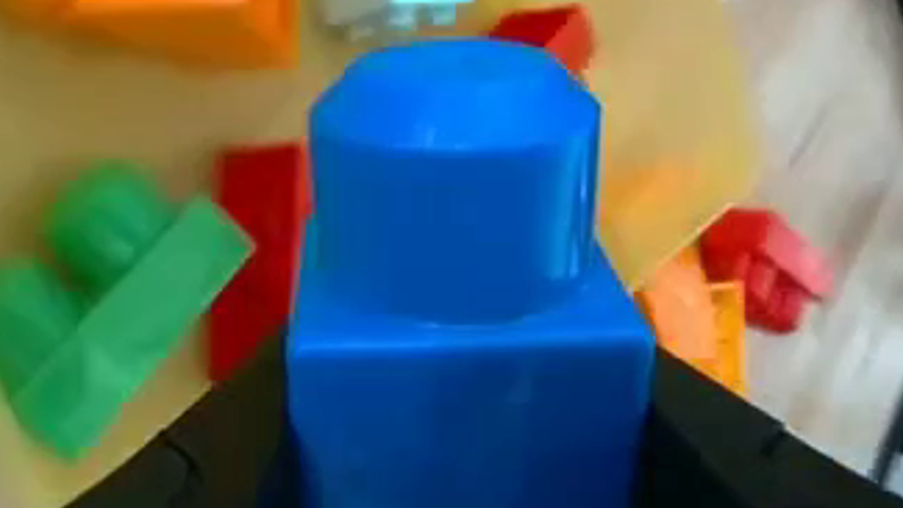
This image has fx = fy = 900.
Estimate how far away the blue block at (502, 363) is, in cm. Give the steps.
Physical size ≈ 3.0 cm
Endpoints: (287, 363), (651, 363)
Size in pixels = 651 - 287 = 364 px
Depth = focal length × physical size / size in pixels = 900 × 3.0 / 364 = 7.4 cm
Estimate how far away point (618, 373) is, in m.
0.075
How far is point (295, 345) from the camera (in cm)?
7.5
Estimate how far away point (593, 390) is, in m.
0.075
